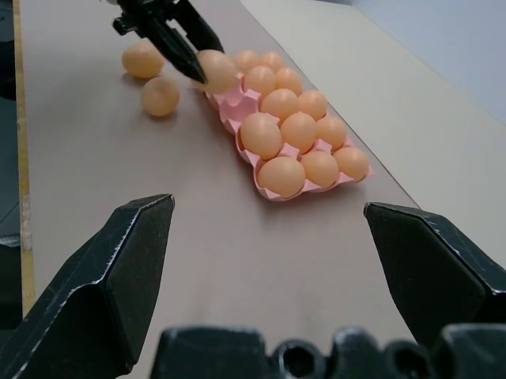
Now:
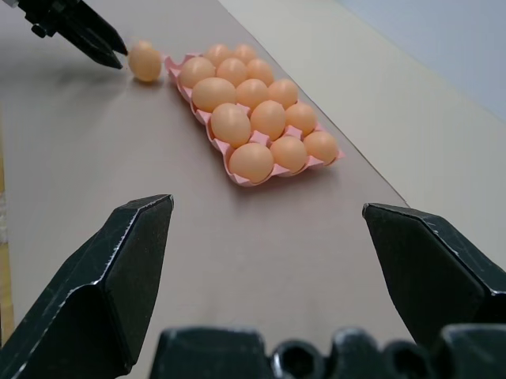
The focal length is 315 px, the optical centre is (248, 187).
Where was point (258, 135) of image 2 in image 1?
[288, 148]
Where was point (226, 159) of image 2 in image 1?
[256, 173]
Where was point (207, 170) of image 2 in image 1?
[234, 181]
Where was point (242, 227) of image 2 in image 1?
[270, 244]
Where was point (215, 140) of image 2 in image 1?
[245, 151]
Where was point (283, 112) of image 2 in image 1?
[314, 125]
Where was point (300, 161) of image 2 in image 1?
[331, 177]
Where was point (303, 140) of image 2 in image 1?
[333, 155]
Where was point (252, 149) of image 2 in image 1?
[284, 163]
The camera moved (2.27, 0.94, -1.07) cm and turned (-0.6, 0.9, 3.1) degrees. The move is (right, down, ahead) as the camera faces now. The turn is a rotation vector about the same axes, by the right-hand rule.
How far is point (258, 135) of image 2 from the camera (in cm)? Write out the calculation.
Match in image 1: (288, 148)
Lens distortion: small
Corrected for the turn = (288, 148) rotated by (0.6, -0.9, -3.1) degrees = (281, 143)
Shift in x = 281 - 258 = 23 px
Pixels from centre = 281 - 248 = 33 px
Depth = (focal length * move right - pixels from centre * move ahead) / shift = (315 * 2.27 - 33 * (-1.07)) / 23 = (715.05 - (-35.31)) / 23 = 750.36 / 23 = 32.6 cm
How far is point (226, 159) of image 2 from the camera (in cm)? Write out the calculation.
Match in image 1: (256, 173)
Lens distortion: small
Corrected for the turn = (256, 173) rotated by (0.6, -0.9, -3.1) degrees = (250, 169)
Shift in x = 250 - 226 = 24 px
Pixels from centre = 250 - 248 = 2 px
Depth = (focal length * move right - pixels from centre * move ahead) / shift = (315 * 2.27 - 2 * (-1.07)) / 24 = (715.05 - (-2.14)) / 24 = 717.19 / 24 = 29.9 cm
